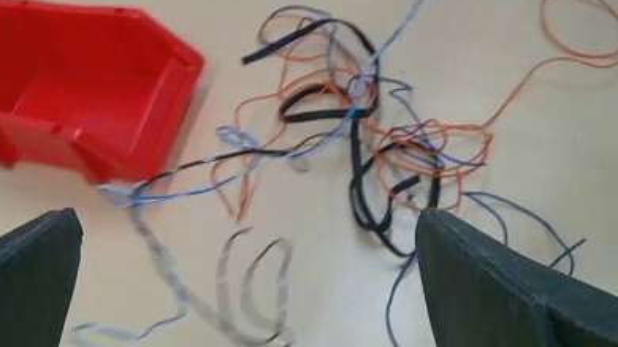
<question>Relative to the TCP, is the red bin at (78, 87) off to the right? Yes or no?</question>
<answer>No</answer>
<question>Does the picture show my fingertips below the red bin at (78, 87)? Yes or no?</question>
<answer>Yes</answer>
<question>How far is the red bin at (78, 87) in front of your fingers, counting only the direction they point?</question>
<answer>30.7 centimeters</answer>
